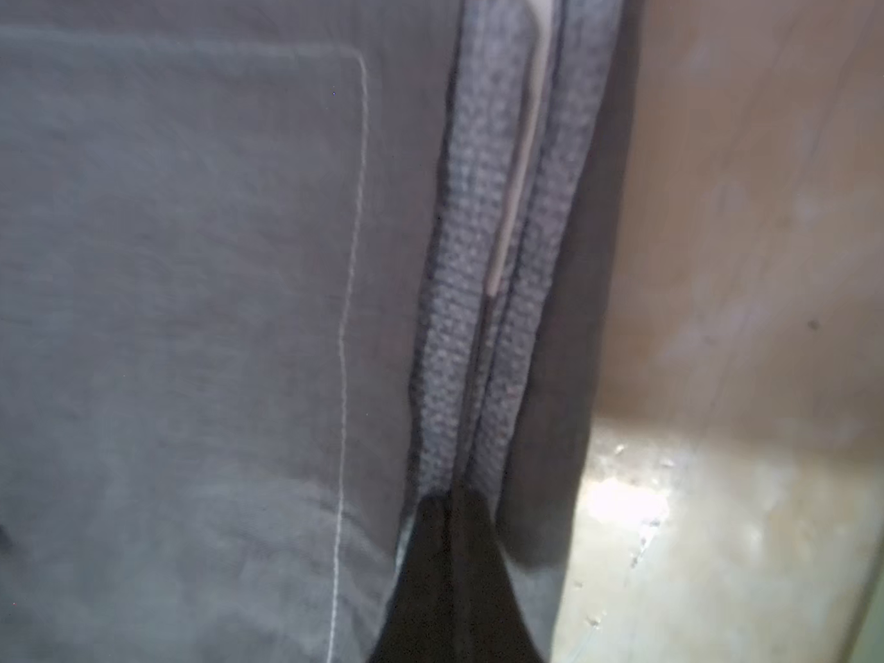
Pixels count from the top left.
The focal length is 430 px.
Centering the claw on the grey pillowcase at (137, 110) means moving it 6 cm to the left and 8 cm up.
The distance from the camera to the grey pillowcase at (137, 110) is 8 cm.
